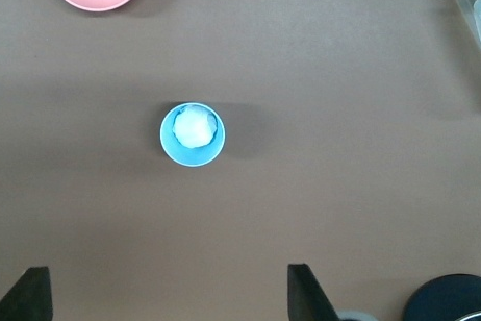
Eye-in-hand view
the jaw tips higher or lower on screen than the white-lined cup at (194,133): Lower.
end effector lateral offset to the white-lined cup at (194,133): Right by 1.0cm.
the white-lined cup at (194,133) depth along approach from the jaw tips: 36.7cm.
